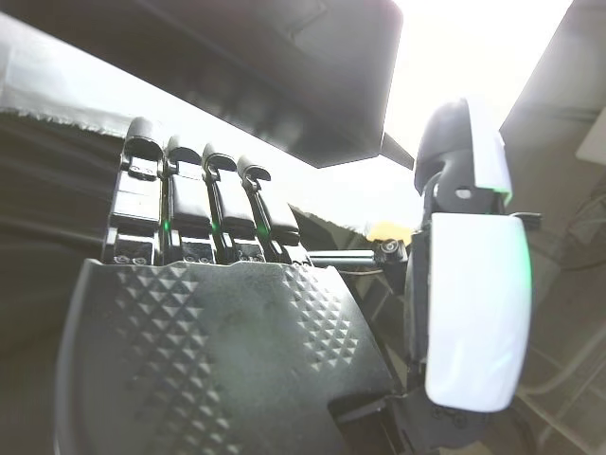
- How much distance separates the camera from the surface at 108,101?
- Approx. 34.1 cm.
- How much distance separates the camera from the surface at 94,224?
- Approx. 56.5 cm.
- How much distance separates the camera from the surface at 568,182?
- Approx. 172.5 cm.
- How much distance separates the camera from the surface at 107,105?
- Approx. 34.2 cm.
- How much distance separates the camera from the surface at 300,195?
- Approx. 49.0 cm.
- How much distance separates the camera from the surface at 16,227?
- Approx. 47.7 cm.
